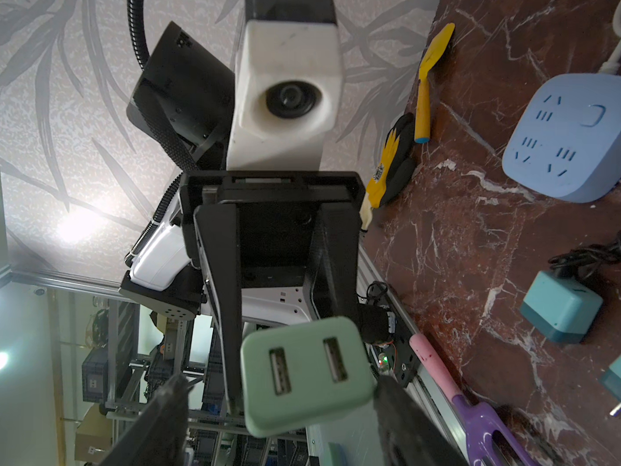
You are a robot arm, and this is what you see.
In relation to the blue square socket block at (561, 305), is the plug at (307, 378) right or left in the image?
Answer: Left
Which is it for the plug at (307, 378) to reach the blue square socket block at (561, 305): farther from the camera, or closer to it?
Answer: Farther
